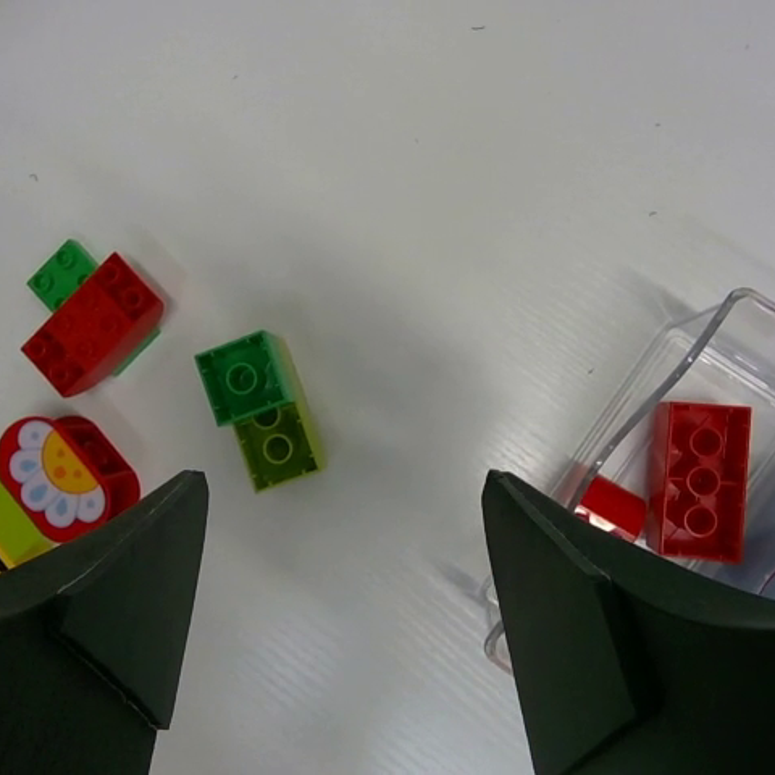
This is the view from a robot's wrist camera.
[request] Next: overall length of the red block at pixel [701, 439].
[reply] That's around 6.3 centimeters.
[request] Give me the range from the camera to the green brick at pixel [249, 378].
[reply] Its depth is about 26.9 centimeters.
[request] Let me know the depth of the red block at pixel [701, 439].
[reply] The red block at pixel [701, 439] sits about 26.0 centimeters away.
